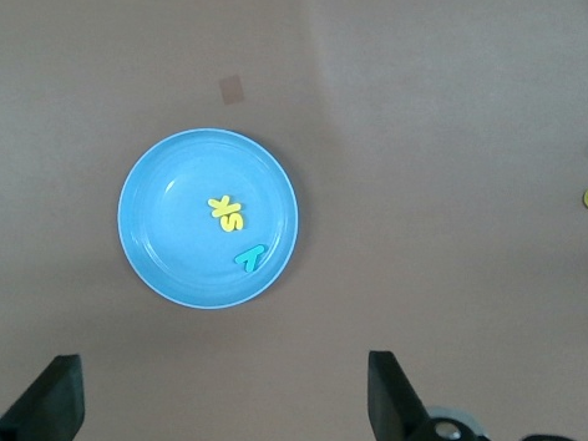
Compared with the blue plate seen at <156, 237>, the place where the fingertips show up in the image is lower.
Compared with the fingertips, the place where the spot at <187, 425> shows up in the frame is lower.
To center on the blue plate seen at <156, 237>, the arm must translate left.
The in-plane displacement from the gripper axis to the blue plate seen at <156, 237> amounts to 0.11 meters to the left and 0.04 meters down.
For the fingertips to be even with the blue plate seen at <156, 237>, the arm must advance 0.38 meters.
